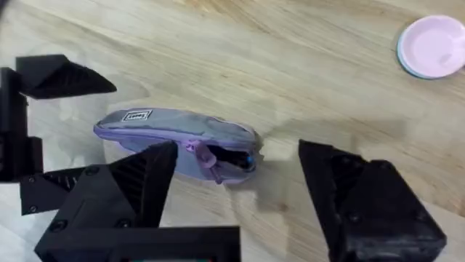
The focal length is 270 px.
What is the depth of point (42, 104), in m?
0.456
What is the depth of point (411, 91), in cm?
34.9
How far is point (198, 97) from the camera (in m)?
0.404
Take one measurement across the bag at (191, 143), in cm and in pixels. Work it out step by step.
Real size ≈ 20.6 cm
Edge pixels: (102, 118), (256, 161)
Apparent size = √((256 - 102)² + (161 - 118)²) = 160 px
